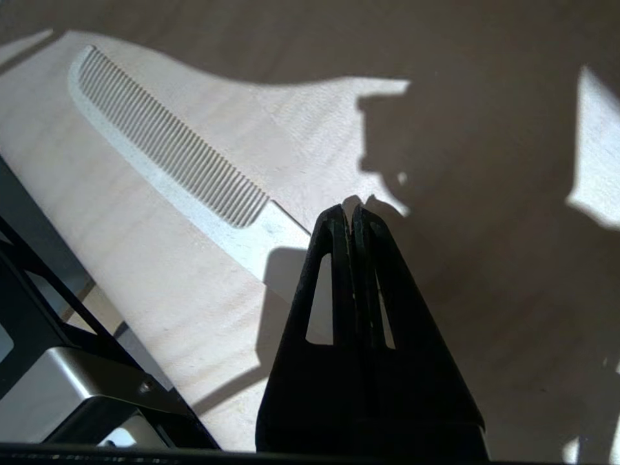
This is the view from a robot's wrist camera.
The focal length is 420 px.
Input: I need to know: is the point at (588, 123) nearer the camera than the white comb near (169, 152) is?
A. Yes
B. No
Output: A. Yes
